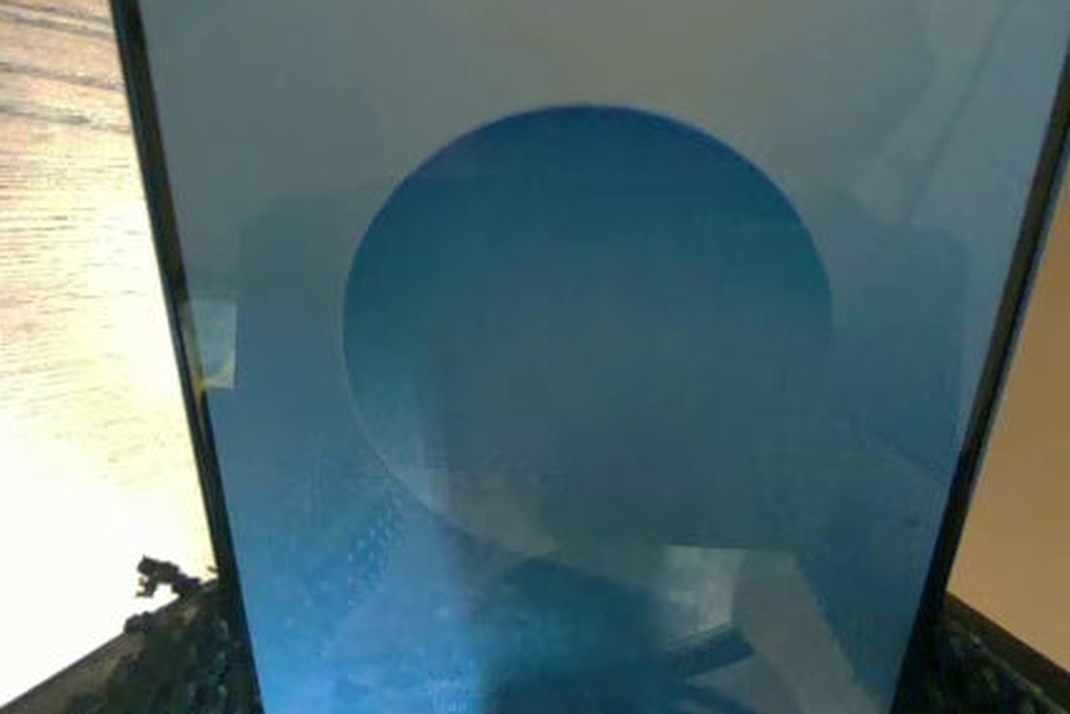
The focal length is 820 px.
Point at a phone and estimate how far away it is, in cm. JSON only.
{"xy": [602, 151], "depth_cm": 6.9}
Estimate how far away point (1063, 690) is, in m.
0.07
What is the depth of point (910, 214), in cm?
7.1
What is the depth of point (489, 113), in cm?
6.7
